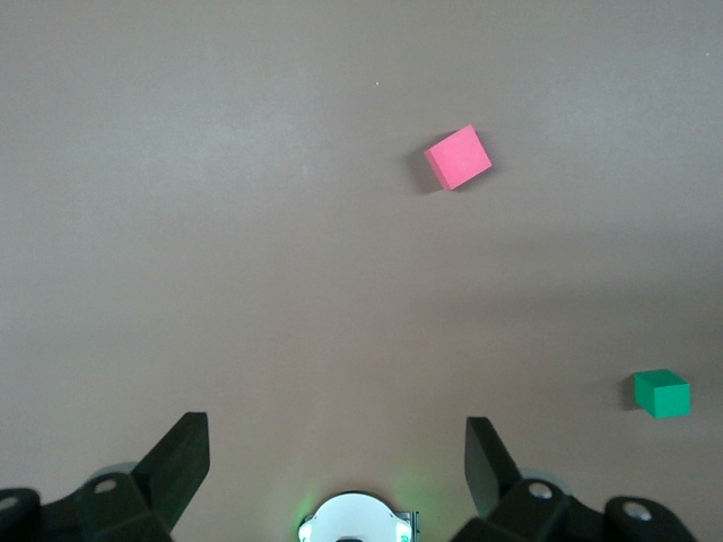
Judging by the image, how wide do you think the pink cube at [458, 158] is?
67 mm
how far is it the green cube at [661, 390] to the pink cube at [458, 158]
442 mm
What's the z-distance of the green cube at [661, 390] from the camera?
621 mm
